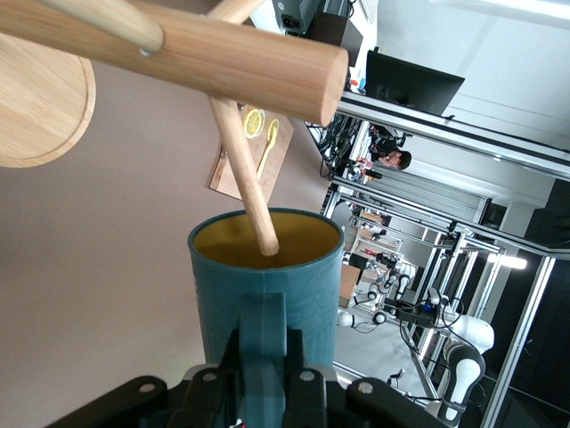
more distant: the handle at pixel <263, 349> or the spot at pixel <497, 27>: The spot at pixel <497, 27>
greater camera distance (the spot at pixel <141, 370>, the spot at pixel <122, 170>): The spot at pixel <141, 370>
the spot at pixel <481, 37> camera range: 294 centimetres
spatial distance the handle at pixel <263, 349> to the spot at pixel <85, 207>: 36 centimetres
